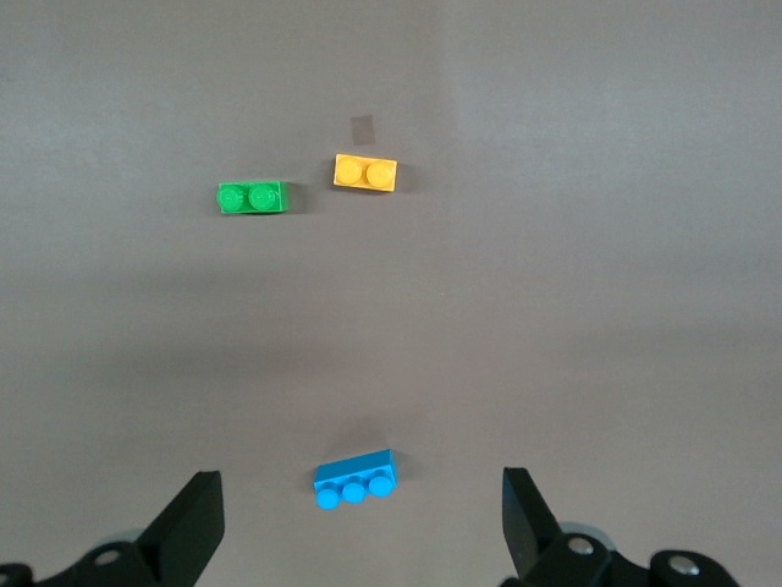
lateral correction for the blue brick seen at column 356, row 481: Left
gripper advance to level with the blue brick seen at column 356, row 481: 0.375 m
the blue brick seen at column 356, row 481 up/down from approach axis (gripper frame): 0.185 m down
